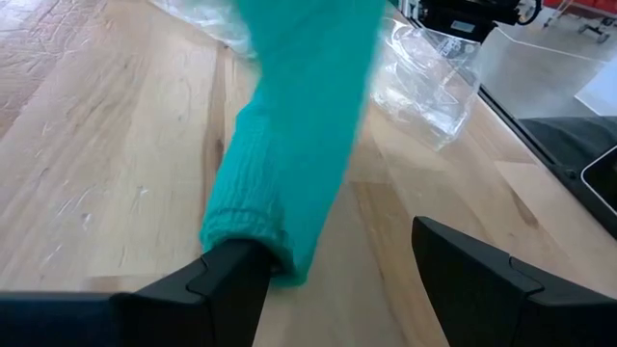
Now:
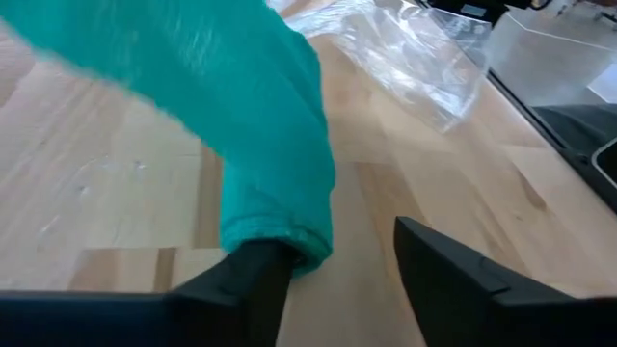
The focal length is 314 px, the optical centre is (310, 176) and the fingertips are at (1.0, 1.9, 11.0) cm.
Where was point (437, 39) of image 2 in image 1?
[429, 58]
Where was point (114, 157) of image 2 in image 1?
[115, 182]
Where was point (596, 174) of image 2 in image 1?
[585, 190]
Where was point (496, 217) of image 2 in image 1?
[490, 234]
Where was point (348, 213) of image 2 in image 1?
[345, 233]
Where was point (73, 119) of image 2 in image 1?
[76, 144]
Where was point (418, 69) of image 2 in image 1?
[412, 90]
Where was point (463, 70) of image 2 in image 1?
[454, 88]
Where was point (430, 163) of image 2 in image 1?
[425, 181]
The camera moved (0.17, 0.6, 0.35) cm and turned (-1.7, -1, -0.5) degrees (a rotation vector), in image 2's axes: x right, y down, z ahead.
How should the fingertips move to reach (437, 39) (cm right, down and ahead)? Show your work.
In image 1: (429, 58)
Lens distortion: small
With the camera's turn undone = (429, 58) rotated by (1.7, 1, 0.5) degrees = (438, 47)
Shift in y = 47 - 39 = 8 px, too small to triangulate
Estimated depth ≈ 25.2 cm
Right of the camera ≈ 10.3 cm
Down from the camera ≈ -11.1 cm
From the fingertips = (right, down, depth) - fingertips = (10.3, -11.1, 25.2) - (1.0, 1.9, 11.0) = (9.3, -13.0, 14.2) cm
Between the fingers? no
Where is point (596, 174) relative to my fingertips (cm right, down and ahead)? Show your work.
In image 1: (585, 190)
Lens distortion: small
With the camera's turn undone = (585, 190) rotated by (1.7, 1, 0.5) degrees = (594, 183)
Shift in y = 183 - 174 = 9 px, too small to triangulate
Estimated depth ≈ 19.3 cm
Right of the camera ≈ 17.9 cm
Down from the camera ≈ -0.1 cm
From the fingertips = (right, down, depth) - fingertips = (17.9, -0.1, 19.3) - (1.0, 1.9, 11.0) = (16.9, -2.0, 8.3) cm
Between the fingers? no
